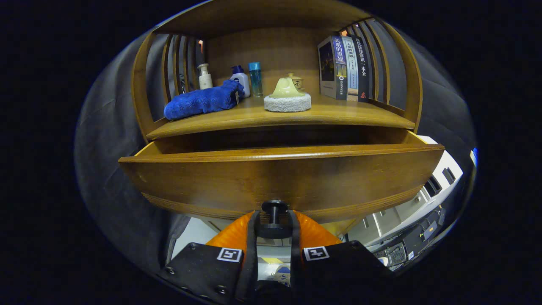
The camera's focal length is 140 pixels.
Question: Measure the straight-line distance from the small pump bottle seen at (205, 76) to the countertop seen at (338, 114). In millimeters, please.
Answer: 445

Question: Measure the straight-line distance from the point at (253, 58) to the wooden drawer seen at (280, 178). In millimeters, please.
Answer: 522

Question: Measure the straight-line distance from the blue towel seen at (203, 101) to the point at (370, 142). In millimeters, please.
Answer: 417

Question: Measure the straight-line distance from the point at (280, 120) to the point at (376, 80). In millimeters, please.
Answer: 324

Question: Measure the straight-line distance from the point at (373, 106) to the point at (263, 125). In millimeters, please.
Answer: 297

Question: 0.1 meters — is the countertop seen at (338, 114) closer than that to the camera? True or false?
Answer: false

